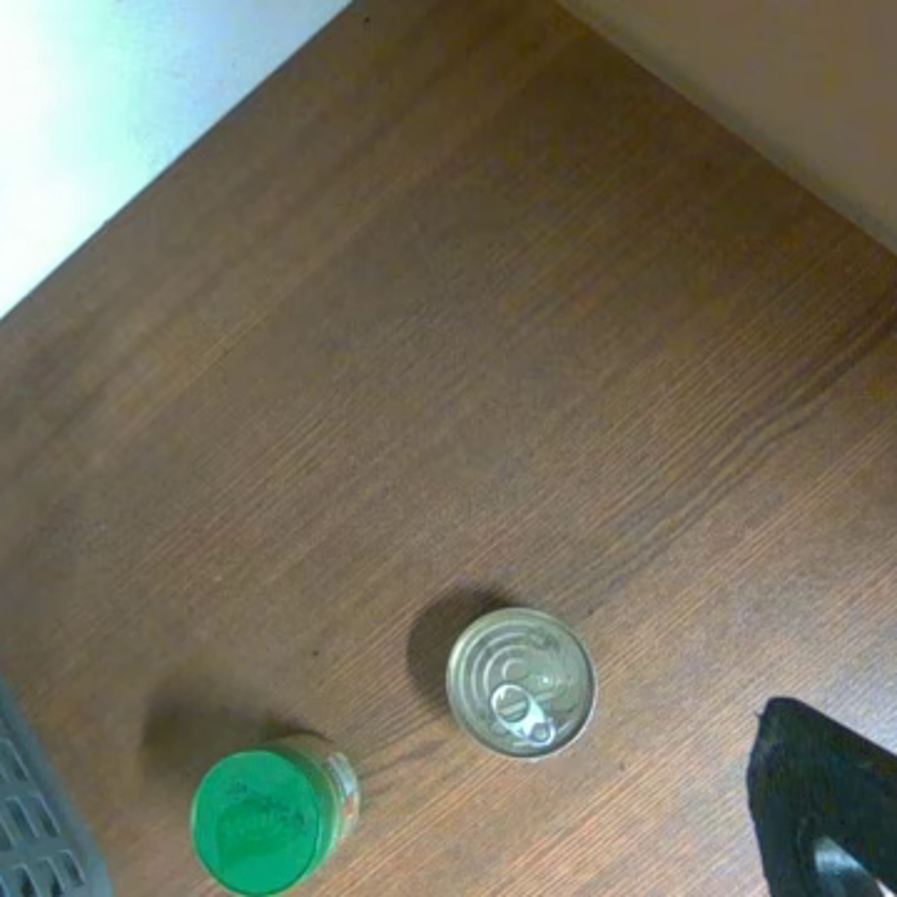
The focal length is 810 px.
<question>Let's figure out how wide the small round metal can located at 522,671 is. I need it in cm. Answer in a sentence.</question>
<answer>Width-wise, the small round metal can located at 522,671 comes in at 7.4 cm.</answer>
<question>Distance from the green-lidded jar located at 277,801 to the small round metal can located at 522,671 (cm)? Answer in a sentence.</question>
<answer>From the small round metal can located at 522,671 to the green-lidded jar located at 277,801 it is 13.8 cm.</answer>
